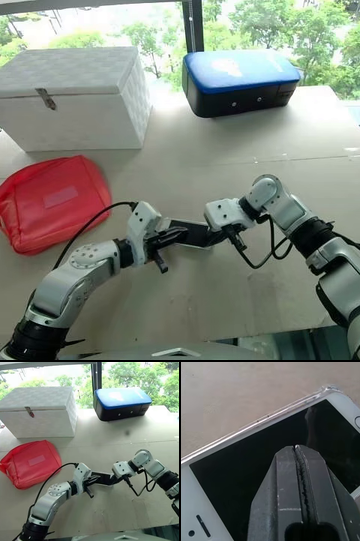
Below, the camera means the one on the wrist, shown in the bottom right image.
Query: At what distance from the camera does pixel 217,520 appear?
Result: about 96 mm
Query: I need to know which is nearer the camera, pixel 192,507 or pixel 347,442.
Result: pixel 192,507
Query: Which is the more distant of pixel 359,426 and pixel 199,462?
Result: pixel 359,426
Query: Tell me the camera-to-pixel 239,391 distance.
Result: about 142 mm
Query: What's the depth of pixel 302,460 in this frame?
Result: about 78 mm
